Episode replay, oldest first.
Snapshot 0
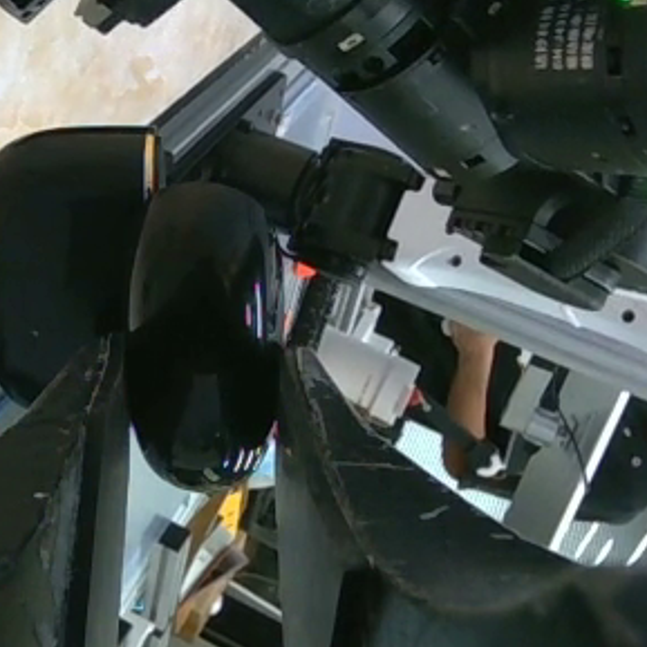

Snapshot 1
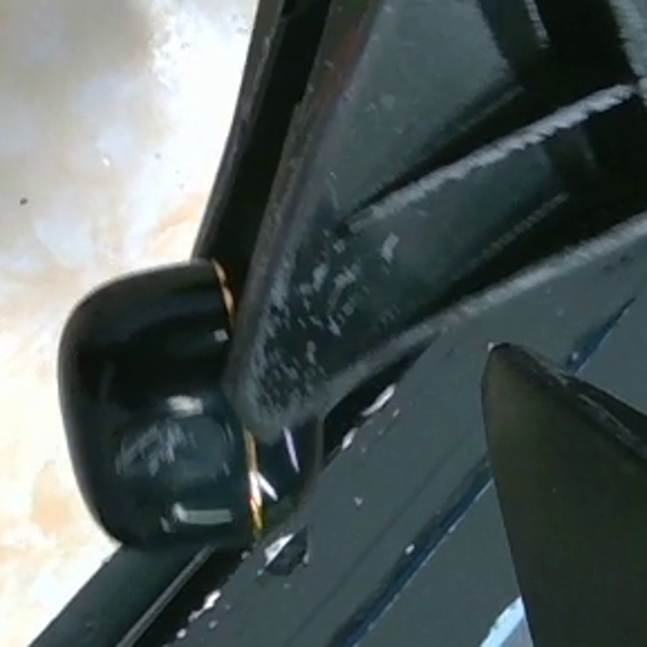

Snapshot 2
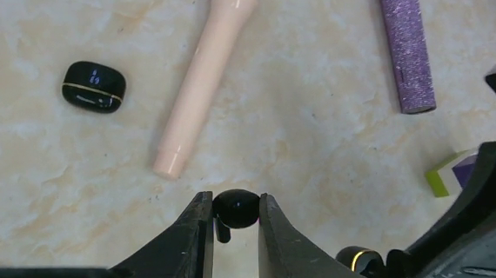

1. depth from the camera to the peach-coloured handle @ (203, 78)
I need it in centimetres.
Its depth is about 35.8 centimetres.
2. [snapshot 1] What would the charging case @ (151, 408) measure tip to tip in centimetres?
It comes to about 4.5 centimetres.
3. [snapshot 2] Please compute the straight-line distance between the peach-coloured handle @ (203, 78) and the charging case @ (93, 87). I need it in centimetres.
Approximately 9.9 centimetres.
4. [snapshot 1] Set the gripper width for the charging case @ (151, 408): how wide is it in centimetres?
2.7 centimetres or so.
